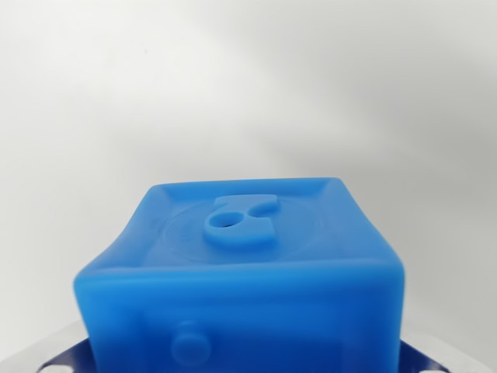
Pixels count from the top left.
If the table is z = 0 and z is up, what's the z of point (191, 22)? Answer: Its height is 0.0 centimetres.
